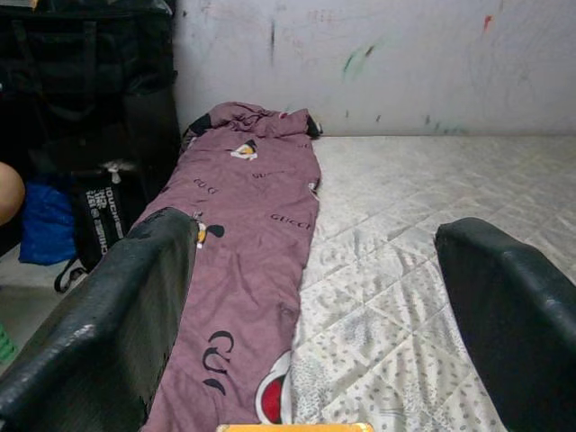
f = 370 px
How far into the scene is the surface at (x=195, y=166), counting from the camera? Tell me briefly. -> The depth is 42.9 inches.
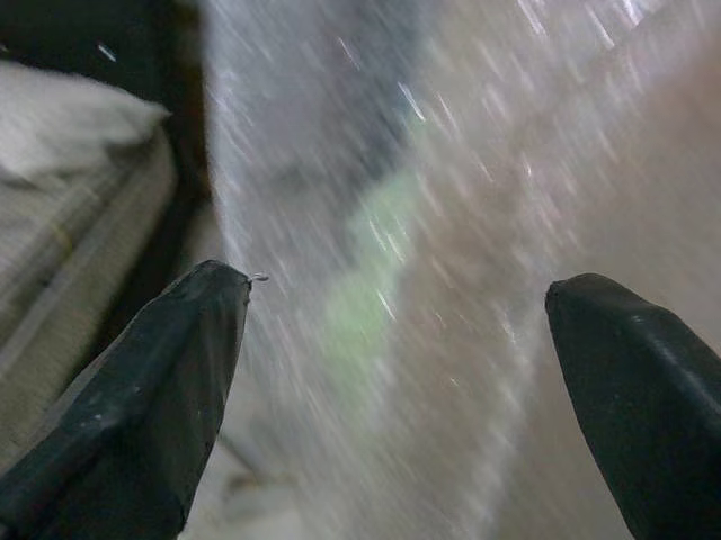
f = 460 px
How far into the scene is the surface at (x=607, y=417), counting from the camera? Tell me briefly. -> The depth is 3.1 inches.
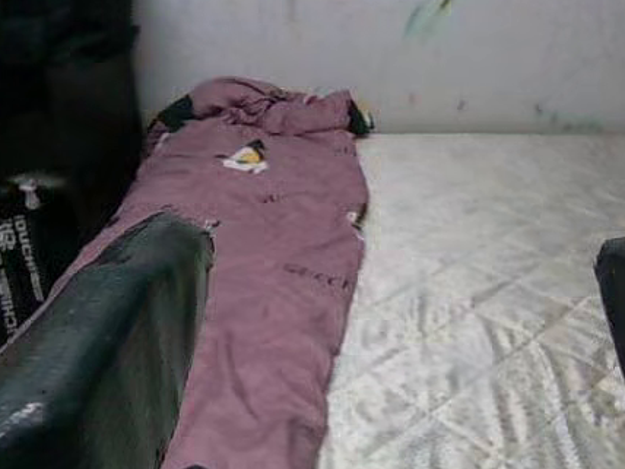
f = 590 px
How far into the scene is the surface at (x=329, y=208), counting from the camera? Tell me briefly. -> The depth is 39.4 inches.
